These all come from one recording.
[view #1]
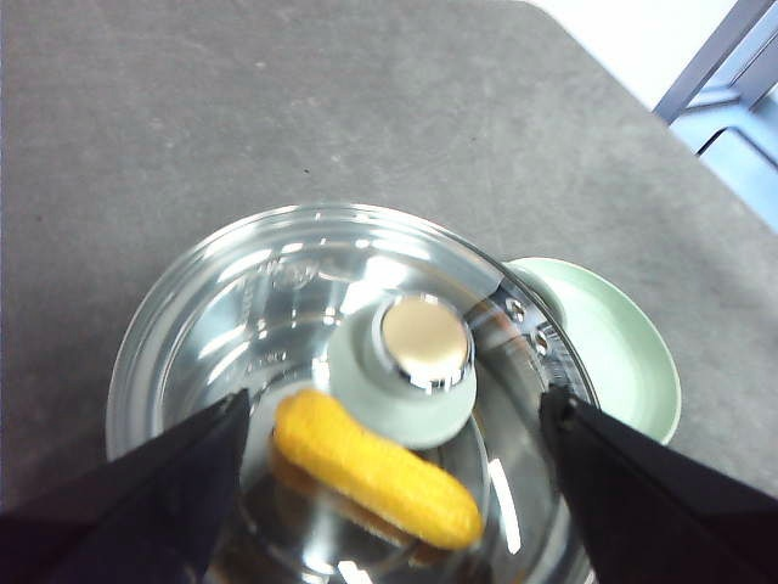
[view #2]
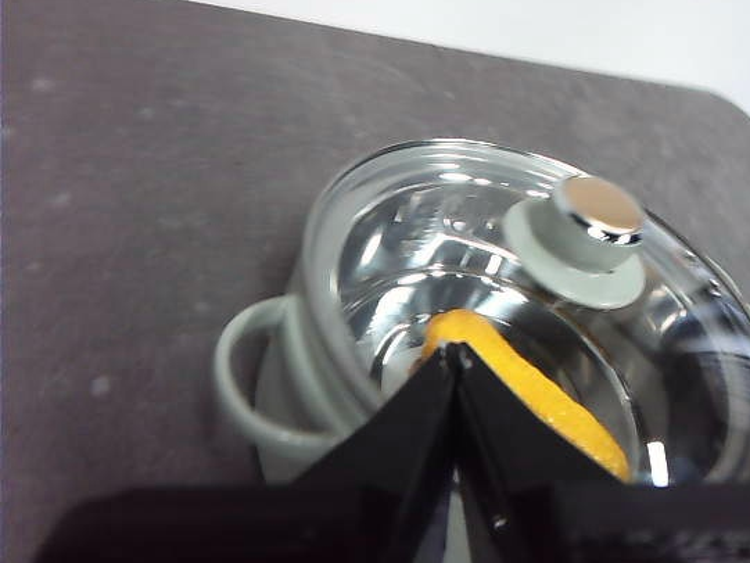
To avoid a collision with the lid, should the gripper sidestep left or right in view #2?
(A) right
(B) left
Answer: B
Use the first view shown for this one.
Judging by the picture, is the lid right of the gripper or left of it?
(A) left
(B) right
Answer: A
